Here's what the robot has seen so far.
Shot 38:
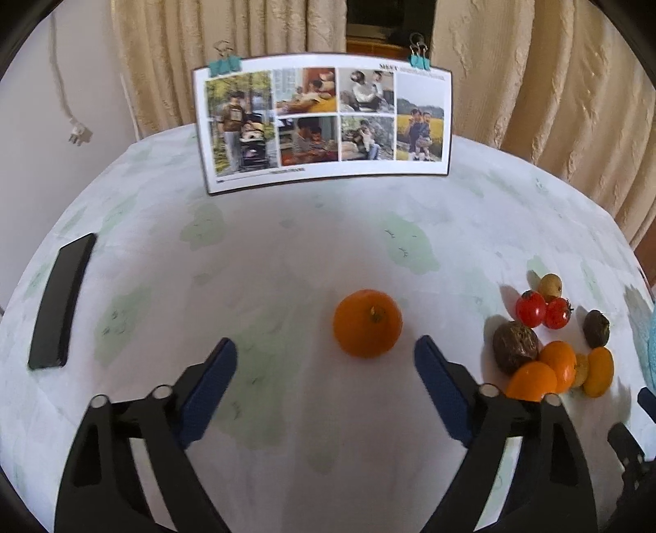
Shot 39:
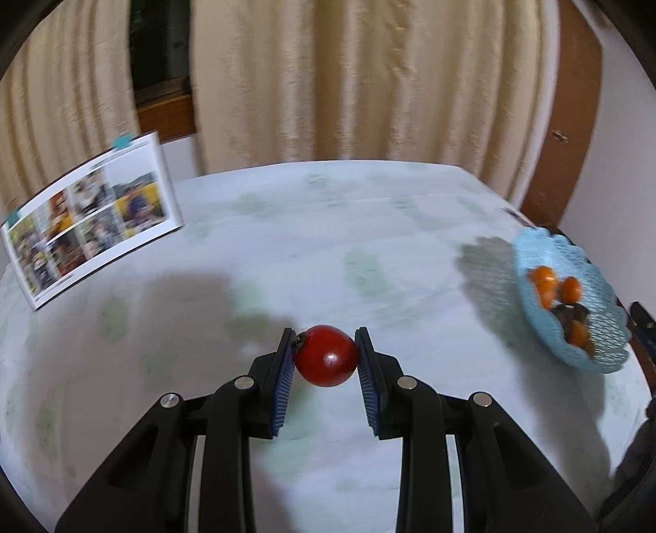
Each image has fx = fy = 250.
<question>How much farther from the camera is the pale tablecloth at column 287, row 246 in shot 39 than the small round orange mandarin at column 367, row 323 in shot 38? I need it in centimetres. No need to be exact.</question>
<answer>16 centimetres</answer>
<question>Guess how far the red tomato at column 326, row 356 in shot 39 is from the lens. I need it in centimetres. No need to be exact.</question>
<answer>roughly 10 centimetres</answer>
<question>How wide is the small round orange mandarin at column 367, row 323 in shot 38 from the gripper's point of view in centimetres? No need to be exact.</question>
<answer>roughly 4 centimetres</answer>
